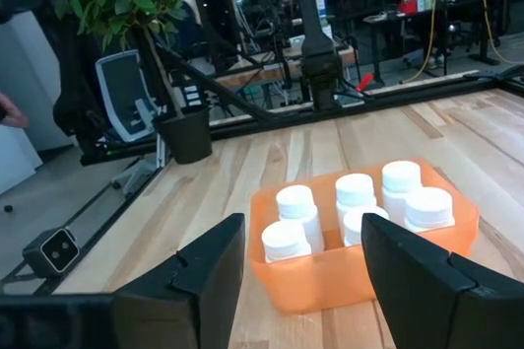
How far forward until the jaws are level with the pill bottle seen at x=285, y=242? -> 125 mm.
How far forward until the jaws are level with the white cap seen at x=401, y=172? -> 163 mm.
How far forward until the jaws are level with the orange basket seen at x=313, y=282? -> 112 mm.
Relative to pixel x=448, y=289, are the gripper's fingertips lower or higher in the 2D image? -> The gripper's fingertips are higher in the 2D image.
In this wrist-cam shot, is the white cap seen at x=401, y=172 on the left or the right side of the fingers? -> Hmm, right.
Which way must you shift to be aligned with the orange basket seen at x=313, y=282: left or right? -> Right, I think.
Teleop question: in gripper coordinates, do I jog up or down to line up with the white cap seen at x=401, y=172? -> You'd move down.
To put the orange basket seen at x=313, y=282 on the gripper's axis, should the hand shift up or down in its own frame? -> You'd move down.
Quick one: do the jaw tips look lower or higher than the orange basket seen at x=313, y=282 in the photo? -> In the photo, the jaw tips appear higher than the orange basket seen at x=313, y=282.
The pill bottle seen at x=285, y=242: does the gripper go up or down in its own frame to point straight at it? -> It's down in the gripper's frame.
